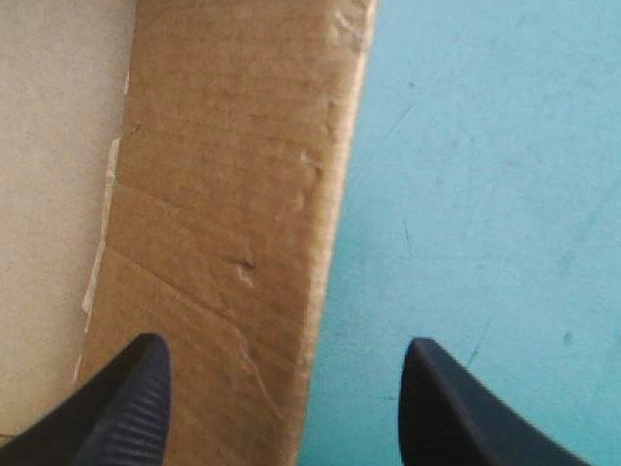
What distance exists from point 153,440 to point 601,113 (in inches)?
7.97

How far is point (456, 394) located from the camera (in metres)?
0.10

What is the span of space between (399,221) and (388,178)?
0.02 meters

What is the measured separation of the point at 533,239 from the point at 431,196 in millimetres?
42

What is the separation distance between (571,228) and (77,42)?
0.628 ft

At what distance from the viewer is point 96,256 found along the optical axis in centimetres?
21.1

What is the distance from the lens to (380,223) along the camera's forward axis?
231 millimetres

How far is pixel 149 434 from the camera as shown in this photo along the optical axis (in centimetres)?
10.5

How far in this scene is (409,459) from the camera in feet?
0.38

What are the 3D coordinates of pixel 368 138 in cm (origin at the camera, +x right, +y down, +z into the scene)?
(2.1, -3.5, 22.6)

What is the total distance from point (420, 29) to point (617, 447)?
180 millimetres

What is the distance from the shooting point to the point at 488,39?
22.7 centimetres

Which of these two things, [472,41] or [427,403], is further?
[472,41]

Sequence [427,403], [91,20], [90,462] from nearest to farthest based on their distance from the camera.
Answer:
[90,462] < [427,403] < [91,20]

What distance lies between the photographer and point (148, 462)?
0.344 feet

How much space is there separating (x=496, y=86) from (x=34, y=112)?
0.16 m

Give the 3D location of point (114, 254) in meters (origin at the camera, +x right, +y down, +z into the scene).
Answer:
(-0.063, 0.007, 0.196)

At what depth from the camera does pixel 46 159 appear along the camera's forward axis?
8.14 inches

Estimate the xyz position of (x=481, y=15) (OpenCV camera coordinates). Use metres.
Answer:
(0.062, -0.079, 0.225)

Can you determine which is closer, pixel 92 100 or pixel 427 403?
pixel 427 403

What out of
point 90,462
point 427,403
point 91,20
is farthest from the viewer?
point 91,20

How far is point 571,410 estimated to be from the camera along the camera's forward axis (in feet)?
0.81
